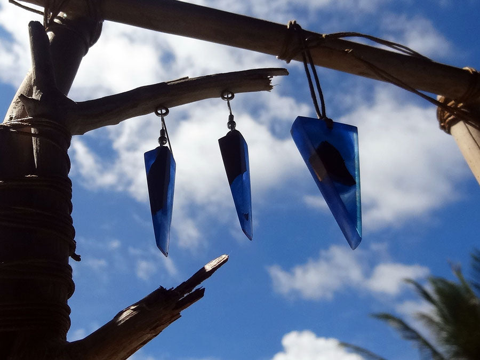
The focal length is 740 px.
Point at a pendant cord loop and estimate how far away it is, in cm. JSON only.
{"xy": [309, 76], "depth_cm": 28.1}
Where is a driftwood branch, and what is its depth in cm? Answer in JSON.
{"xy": [125, 100], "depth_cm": 25.1}
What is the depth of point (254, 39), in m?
0.291
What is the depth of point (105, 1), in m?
0.274
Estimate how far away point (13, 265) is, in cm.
21.2
